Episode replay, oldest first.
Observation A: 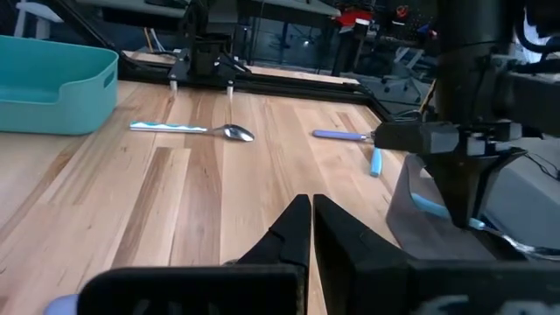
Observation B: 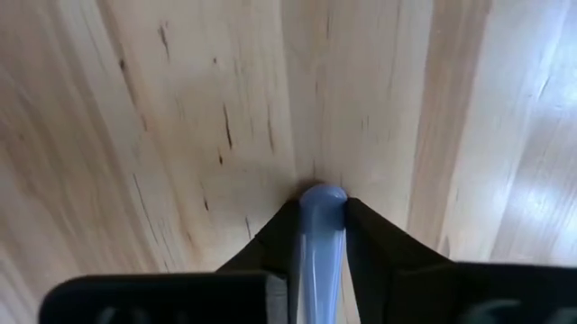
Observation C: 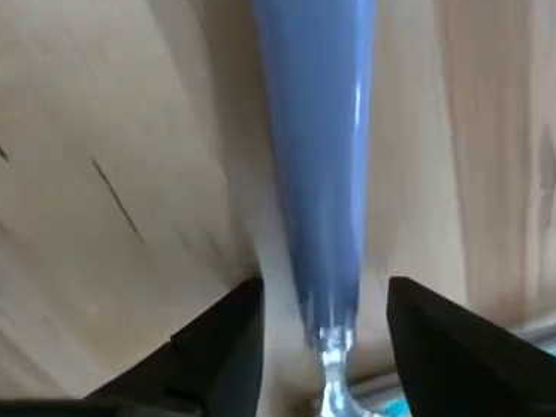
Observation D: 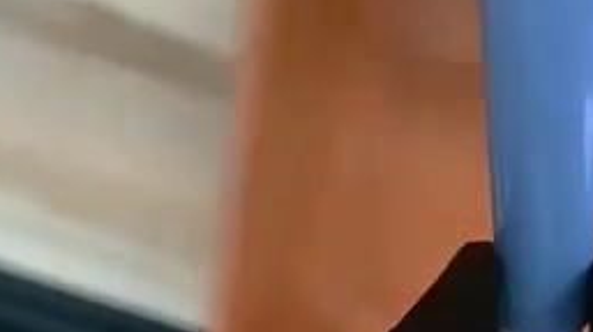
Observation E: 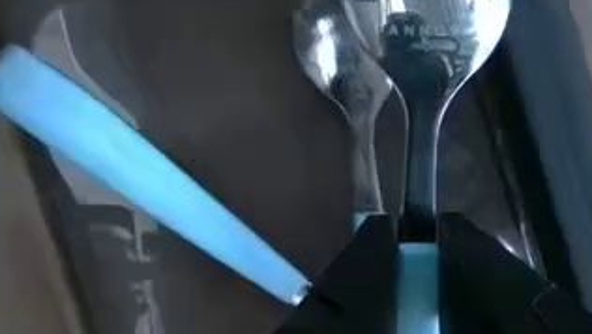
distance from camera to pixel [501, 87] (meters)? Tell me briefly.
Estimated at 0.170m.
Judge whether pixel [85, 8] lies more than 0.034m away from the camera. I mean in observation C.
Yes
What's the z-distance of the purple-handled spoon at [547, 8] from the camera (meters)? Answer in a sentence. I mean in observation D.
The camera is 0.074m from the purple-handled spoon at [547, 8].
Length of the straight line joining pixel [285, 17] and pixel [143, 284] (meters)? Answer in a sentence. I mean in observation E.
It comes to 0.081m.
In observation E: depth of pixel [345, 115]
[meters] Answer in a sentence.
The depth is 0.165m.
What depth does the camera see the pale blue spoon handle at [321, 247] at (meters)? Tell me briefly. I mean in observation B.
Around 0.112m.
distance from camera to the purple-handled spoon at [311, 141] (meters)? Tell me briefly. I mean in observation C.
0.085m from the camera.
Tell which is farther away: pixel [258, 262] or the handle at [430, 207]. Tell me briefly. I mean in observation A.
The handle at [430, 207], I'd say.
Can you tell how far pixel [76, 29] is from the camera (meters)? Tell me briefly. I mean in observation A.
Estimated at 0.488m.
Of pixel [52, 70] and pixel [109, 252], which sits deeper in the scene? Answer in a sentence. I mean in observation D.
That's pixel [109, 252].
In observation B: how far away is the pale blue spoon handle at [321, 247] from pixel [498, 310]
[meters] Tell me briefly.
approx 0.078m
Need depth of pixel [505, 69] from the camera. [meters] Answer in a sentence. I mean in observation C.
It's roughly 0.098m from the lens.
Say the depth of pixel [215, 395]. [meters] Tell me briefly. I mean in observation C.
0.060m.
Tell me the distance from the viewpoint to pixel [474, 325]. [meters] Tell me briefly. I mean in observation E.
Roughly 0.070m from the viewpoint.
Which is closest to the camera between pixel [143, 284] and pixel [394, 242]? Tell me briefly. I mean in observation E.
Closer: pixel [394, 242]
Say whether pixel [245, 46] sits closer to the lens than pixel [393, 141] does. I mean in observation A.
No
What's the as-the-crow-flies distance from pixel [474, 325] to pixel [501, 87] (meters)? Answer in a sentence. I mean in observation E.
My estimate is 0.115m.
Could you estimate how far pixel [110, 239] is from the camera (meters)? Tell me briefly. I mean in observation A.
Close to 0.256m.
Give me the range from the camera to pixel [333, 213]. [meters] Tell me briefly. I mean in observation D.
Somewhere near 0.194m.
